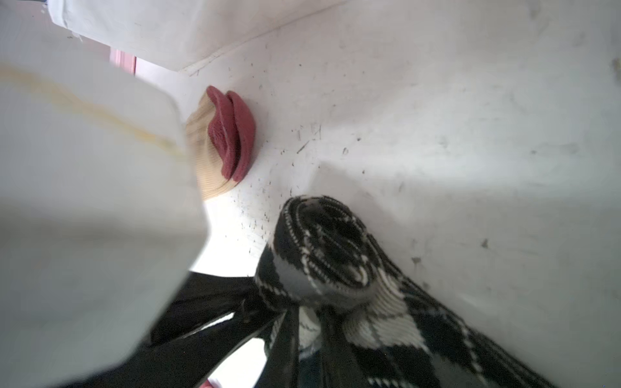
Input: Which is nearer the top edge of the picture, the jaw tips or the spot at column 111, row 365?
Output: the jaw tips
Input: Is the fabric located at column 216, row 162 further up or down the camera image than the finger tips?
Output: up
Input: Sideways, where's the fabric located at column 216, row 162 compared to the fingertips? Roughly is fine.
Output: 79 mm left
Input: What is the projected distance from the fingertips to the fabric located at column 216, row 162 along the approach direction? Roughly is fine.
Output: 119 mm
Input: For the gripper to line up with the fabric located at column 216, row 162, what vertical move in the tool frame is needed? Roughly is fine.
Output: 23 mm up
